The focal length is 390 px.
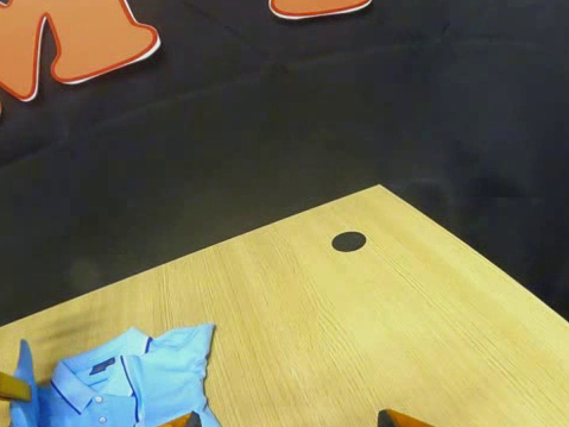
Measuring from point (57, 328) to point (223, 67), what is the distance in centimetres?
51.9

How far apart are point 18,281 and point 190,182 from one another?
0.375 m

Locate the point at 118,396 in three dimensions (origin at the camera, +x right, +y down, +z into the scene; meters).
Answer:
(-0.194, 0.234, 0.363)

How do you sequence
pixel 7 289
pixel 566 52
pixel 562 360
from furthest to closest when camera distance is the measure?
pixel 7 289 > pixel 566 52 > pixel 562 360

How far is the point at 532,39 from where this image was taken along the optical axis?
47.9 centimetres

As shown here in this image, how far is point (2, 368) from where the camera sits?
0.442m

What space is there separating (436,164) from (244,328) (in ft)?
1.553

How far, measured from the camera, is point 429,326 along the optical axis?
0.377 m

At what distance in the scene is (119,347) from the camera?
0.436m

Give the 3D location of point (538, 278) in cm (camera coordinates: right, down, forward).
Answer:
(55.0, 14.3, 68.1)

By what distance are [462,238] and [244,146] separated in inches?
18.64

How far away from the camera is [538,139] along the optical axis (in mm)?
549

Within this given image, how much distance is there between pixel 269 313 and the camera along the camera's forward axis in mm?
457

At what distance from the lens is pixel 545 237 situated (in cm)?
63.1

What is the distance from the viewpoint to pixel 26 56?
0.374 meters

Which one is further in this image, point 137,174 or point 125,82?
point 137,174

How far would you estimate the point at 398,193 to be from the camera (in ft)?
2.273

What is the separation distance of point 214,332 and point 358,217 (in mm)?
315

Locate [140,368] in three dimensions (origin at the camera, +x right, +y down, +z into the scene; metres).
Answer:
(-0.172, 0.204, 0.395)

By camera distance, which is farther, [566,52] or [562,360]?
[566,52]

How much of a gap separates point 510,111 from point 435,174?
0.197 m

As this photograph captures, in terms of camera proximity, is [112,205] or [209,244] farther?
[209,244]

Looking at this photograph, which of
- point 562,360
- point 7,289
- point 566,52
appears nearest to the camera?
point 562,360
